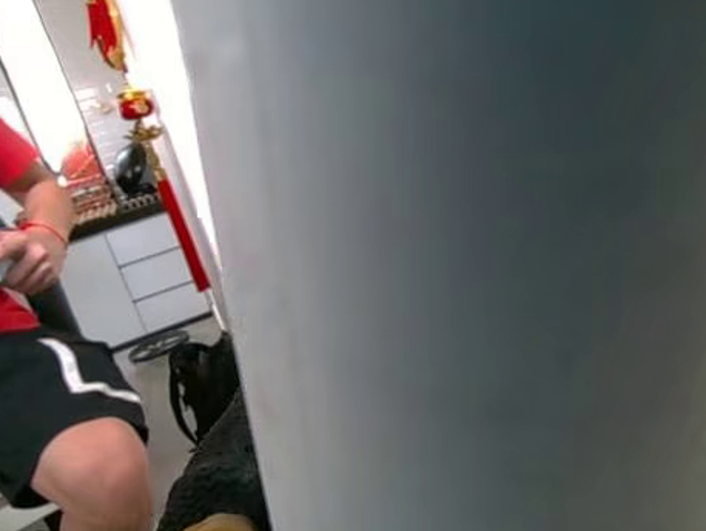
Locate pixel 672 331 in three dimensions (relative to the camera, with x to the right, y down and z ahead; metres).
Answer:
(0.025, 0.005, 0.046)

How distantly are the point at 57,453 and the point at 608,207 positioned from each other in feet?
2.80

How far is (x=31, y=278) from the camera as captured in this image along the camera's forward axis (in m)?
0.84

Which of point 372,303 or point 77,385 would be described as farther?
point 77,385

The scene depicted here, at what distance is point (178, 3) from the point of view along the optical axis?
4.6cm

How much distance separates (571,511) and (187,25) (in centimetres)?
5.0

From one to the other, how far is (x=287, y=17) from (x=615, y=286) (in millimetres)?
31

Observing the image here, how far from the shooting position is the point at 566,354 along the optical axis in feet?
0.15

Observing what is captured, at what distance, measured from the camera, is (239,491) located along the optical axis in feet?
0.22

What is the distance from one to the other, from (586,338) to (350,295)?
18mm

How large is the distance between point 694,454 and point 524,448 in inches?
0.61

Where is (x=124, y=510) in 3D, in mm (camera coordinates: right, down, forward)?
(-285, 306, 779)

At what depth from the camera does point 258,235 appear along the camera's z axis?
51mm

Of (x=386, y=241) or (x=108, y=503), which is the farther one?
(x=108, y=503)

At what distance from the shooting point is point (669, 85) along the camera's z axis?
41 mm

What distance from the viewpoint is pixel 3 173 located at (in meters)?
1.00

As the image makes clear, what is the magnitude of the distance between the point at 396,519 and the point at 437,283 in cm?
2.4

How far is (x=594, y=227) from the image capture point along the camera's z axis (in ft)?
0.14

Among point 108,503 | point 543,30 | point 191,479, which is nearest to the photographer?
point 543,30

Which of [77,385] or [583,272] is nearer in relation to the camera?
[583,272]

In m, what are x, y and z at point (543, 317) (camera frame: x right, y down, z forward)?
(0.014, 0.004, 0.046)

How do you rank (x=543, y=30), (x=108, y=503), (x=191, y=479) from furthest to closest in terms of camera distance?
1. (x=108, y=503)
2. (x=191, y=479)
3. (x=543, y=30)

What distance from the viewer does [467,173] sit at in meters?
0.04
